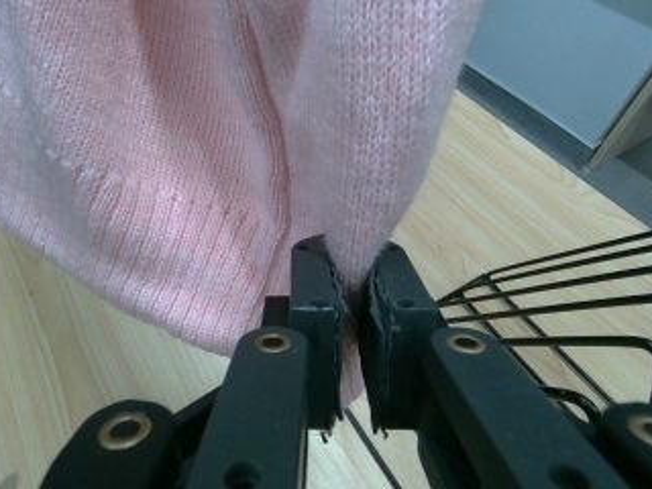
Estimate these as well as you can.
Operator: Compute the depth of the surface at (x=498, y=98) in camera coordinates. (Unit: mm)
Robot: The camera is 1520 mm from the surface at (x=498, y=98).
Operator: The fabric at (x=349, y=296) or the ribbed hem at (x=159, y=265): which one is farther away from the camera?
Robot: The ribbed hem sits farther back.
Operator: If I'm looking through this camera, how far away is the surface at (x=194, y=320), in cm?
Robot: I'd estimate 14.7 cm.
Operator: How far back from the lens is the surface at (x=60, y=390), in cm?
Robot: Depth: 27.4 cm.
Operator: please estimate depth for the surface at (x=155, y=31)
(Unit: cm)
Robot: About 11.3 cm.
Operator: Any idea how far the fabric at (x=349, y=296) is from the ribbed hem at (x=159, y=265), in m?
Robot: It comes to 0.072 m.
